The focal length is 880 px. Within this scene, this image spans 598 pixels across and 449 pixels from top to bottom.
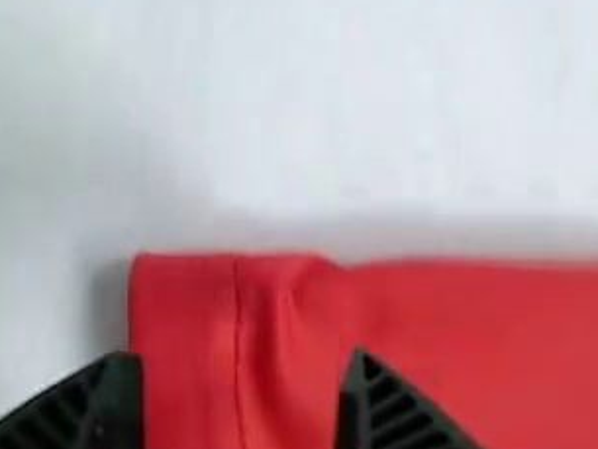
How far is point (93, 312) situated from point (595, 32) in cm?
10.2

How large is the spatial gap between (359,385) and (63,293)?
64 mm

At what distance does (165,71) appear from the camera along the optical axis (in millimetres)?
156

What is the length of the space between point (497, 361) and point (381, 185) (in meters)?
0.036

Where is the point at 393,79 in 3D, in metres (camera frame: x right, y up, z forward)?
(0.016, 0.026, 0.161)

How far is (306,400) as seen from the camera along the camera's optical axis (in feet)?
0.497

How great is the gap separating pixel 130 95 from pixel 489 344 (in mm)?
76

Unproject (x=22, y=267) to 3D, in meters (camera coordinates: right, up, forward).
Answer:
(-0.050, -0.008, 0.156)

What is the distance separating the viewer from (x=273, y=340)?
148 mm

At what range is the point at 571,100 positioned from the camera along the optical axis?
0.544ft

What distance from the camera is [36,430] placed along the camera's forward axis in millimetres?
109

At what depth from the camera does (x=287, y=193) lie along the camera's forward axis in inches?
6.32

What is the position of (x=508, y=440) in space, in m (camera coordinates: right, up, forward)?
(0.036, -0.037, 0.158)

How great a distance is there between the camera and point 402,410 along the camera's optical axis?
115mm

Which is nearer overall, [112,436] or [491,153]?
[112,436]

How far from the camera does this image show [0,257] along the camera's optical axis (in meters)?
0.156

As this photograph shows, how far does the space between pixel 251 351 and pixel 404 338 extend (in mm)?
27

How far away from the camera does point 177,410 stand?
15.0 centimetres

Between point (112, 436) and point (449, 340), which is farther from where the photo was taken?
point (449, 340)

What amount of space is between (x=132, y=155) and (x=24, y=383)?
0.047 metres
